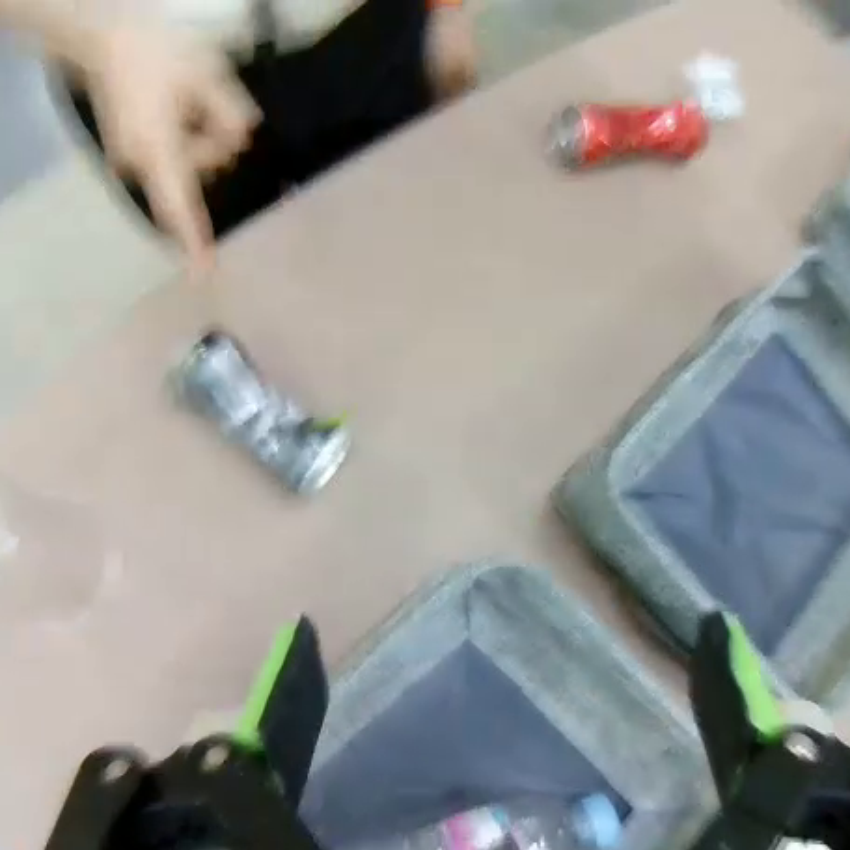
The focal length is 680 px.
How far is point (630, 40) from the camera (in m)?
0.585
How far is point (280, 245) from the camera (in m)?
0.456
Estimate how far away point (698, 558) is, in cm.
43.2
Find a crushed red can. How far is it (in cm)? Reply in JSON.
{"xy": [627, 133], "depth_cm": 48.9}
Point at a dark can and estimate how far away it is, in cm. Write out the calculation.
Pixel: (261, 416)
Edge pixels: (189, 356), (334, 473)
Size in the image = sqrt((334 - 189)**2 + (473 - 356)**2) = 186 px
True size ~ 11.2 cm
Depth = focal length * true size / size in the image = 680 * 11.2 / 186 = 40.9 cm
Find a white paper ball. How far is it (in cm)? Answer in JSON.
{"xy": [714, 86], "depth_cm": 55.1}
